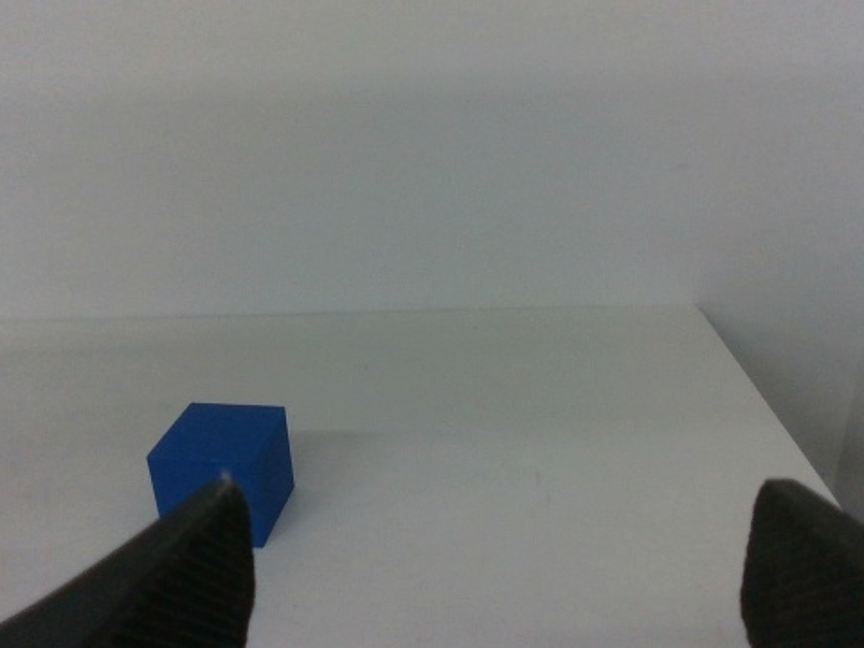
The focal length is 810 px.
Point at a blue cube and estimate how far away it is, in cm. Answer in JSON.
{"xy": [222, 440], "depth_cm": 39.3}
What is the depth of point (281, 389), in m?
0.543
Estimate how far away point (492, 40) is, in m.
0.576
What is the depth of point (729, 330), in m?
0.685
